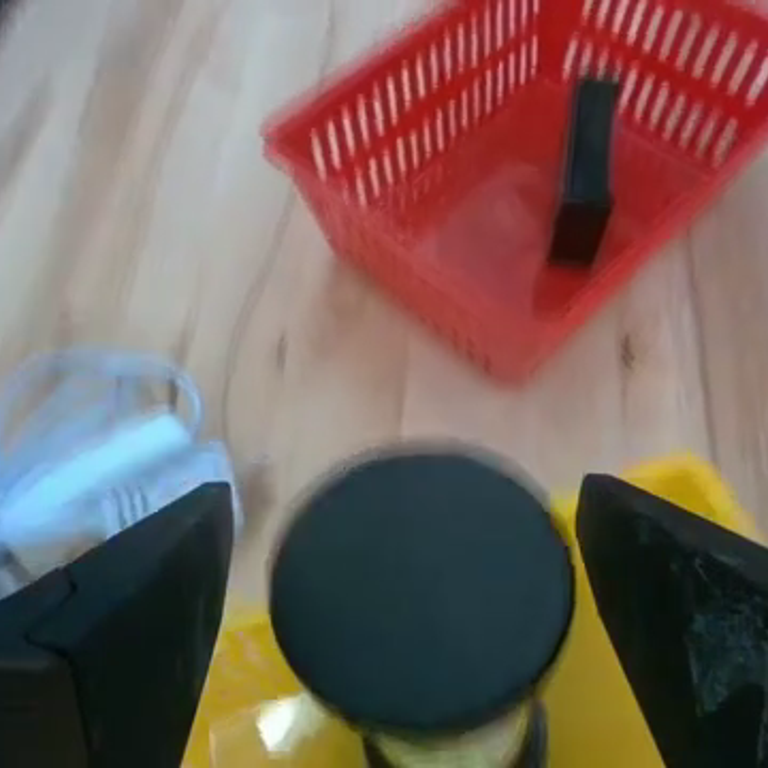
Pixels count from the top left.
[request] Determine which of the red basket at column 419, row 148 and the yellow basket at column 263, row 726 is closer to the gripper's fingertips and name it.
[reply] The yellow basket
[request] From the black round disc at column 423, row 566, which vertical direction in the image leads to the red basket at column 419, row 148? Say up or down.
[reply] Up
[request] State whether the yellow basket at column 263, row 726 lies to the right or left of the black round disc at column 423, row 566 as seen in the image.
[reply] Left
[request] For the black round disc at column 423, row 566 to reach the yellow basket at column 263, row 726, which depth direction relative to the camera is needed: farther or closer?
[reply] Farther
